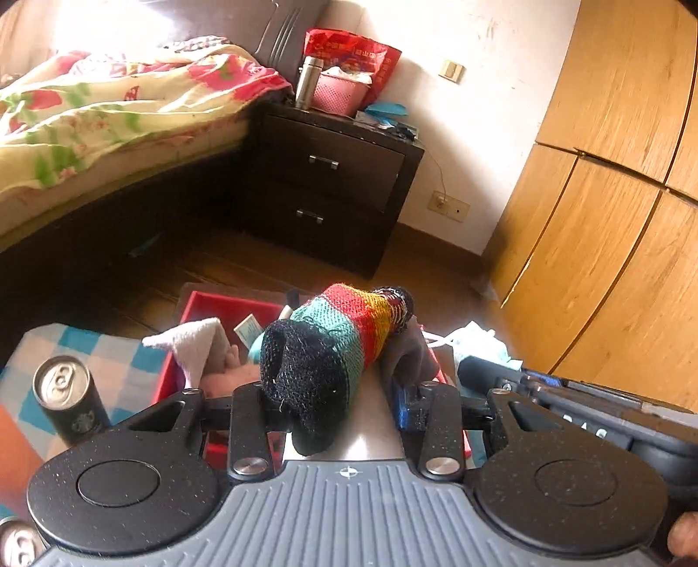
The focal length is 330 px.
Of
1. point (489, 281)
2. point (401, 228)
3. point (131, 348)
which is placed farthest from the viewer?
point (401, 228)

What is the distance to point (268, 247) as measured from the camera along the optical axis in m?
1.07

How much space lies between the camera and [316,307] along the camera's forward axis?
110mm

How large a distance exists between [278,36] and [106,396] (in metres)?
1.26

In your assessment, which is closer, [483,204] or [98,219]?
[98,219]

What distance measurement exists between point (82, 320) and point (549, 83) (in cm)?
171.3

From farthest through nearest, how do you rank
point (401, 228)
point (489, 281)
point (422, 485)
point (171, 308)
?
point (401, 228)
point (489, 281)
point (171, 308)
point (422, 485)

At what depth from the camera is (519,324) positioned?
855 millimetres

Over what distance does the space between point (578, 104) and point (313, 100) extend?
0.89 meters

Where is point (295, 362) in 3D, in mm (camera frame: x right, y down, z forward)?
(-15, 20, 92)

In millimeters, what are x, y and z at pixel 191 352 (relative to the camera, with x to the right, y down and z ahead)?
(-100, 37, 189)

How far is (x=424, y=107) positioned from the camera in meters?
1.09

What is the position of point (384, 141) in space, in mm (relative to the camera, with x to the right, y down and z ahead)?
(104, -431, 851)

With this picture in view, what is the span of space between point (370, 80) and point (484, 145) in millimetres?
513

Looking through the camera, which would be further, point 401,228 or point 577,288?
point 401,228

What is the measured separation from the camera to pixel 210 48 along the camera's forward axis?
2.783 ft

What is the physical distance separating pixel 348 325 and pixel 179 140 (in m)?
0.69

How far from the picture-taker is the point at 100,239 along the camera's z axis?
0.48m

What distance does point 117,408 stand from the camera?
24.4 centimetres

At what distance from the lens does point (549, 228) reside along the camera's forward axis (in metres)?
0.83

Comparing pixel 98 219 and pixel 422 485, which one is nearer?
pixel 422 485

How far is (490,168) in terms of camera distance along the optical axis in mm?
1157

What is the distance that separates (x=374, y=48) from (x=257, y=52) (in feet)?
1.46
